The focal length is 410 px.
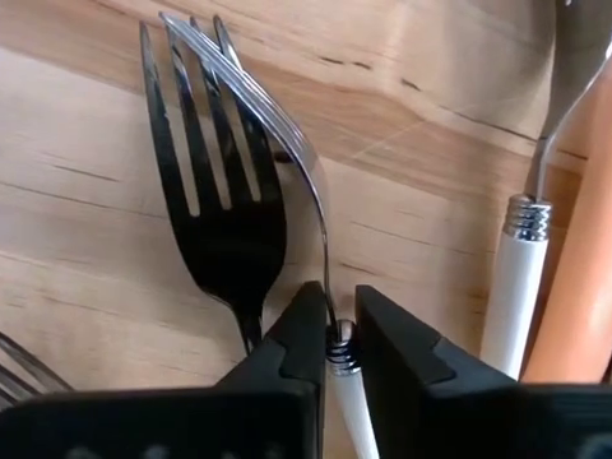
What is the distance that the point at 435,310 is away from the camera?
11.6cm

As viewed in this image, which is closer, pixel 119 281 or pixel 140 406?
pixel 140 406

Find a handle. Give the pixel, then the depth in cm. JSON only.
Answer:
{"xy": [602, 217], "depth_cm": 10.2}

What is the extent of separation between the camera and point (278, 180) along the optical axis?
0.096 meters

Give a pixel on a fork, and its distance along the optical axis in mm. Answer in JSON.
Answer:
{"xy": [287, 129], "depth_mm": 94}

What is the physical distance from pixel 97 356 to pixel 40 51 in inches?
2.84

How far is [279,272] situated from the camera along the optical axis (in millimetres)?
102

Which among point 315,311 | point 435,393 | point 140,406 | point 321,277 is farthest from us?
point 321,277

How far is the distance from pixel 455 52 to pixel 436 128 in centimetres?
1.7

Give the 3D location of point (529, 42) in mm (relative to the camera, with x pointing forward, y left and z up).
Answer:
(97, -53, 45)

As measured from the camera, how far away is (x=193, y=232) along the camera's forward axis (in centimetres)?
9.6

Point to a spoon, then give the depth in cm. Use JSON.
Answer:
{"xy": [538, 230], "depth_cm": 10.0}

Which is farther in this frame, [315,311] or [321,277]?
[321,277]

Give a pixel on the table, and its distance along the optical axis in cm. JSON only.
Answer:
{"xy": [10, 205], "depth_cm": 9.2}

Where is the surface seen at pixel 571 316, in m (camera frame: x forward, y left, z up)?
(0.109, -0.071, -0.023)

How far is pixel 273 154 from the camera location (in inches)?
3.77

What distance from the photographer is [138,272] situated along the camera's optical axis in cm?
10.1

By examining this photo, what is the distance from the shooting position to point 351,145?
0.099m

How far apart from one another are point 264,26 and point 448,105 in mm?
47

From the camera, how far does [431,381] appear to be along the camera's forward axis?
6.0cm

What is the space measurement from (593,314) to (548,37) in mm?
71
